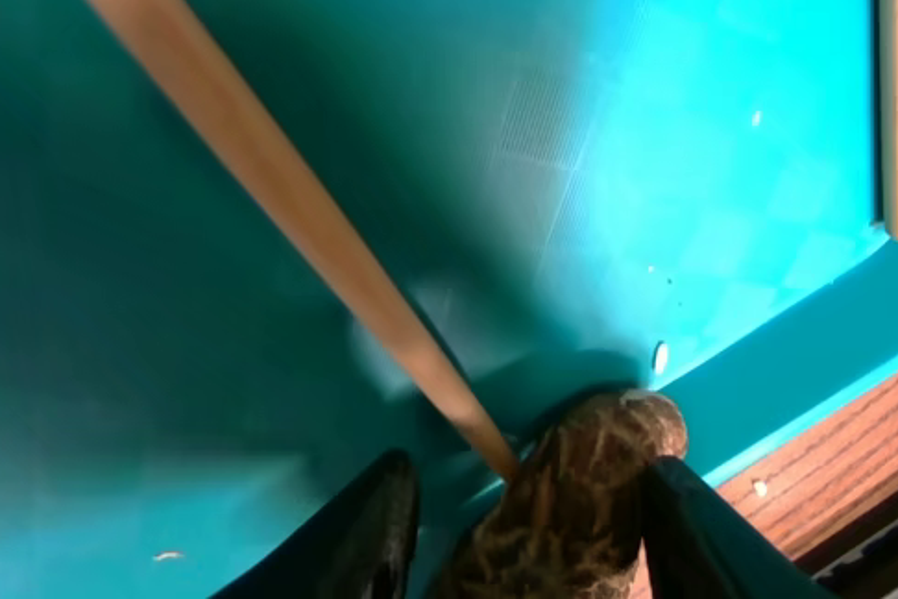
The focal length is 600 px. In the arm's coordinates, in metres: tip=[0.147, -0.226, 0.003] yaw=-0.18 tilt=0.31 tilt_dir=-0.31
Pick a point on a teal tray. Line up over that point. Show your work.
Teal tray: at (573, 106)
Going straight down, the gripper lands at: (526, 480)
Error right in the image ≈ 0.010 m
Error up in the image ≈ 0.056 m
Image right, in the arm's axes = (cos(yaw), sin(yaw)) = (cos(-0.18), sin(-0.18)) = (0.984, -0.179)
Image up, in the arm's axes = (-sin(yaw), cos(yaw)) = (0.179, 0.984)
Move = error right × image right + error up × image up = 0.010 × (0.984, -0.179) + 0.056 × (0.179, 0.984) = (0.020, 0.053) m
Goal = tip + move = (0.147, -0.226) + (0.020, 0.053) = (0.167, -0.173) m
Distance to move = √(0.020² + 0.053²) = 0.057 m
Lined up before moving (within 0.02 m)? 0.057 ≥ 0.02, so no
